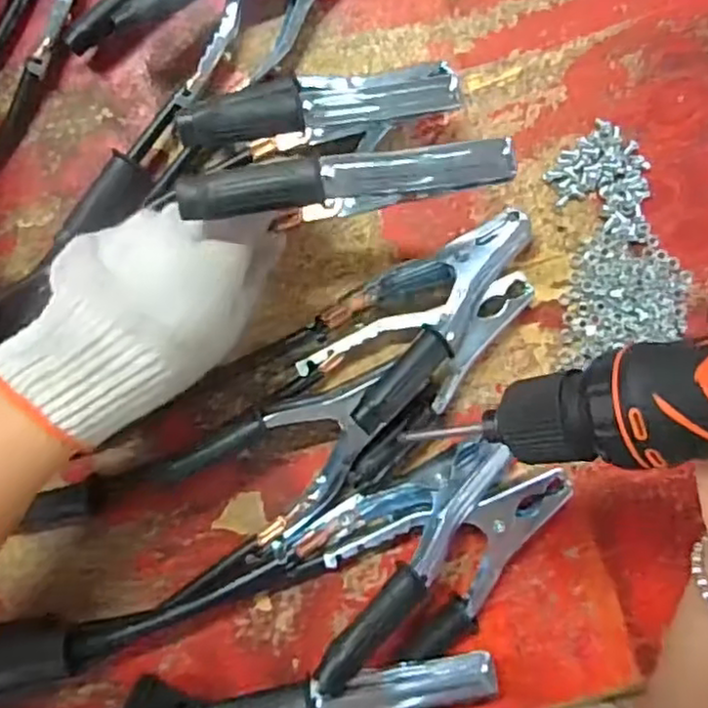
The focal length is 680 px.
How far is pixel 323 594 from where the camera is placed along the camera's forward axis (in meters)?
0.407

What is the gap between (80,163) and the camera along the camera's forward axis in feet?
1.348

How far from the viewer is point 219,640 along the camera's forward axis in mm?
412

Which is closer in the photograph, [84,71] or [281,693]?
[281,693]

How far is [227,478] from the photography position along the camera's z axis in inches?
16.06

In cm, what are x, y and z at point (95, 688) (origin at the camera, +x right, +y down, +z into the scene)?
(-13.6, 17.5, 41.5)

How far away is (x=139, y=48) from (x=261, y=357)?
8.08 inches

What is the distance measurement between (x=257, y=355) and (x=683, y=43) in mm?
323

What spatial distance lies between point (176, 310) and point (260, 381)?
0.368 ft

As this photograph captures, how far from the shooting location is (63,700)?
41.1 cm

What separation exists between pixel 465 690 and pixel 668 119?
1.090 ft

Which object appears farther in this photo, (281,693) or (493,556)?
(493,556)

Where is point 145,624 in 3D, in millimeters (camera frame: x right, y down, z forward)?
(-103, 132, 382)

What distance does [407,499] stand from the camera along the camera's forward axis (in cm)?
39.2

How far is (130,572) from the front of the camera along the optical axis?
0.411 metres

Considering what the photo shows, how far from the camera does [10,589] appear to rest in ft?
1.345

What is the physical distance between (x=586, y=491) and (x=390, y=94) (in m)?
0.249

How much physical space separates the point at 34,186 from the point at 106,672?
277 millimetres

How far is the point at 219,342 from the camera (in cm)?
31.9

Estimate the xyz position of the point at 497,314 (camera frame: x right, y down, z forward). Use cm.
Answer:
(8.2, -2.4, 37.7)
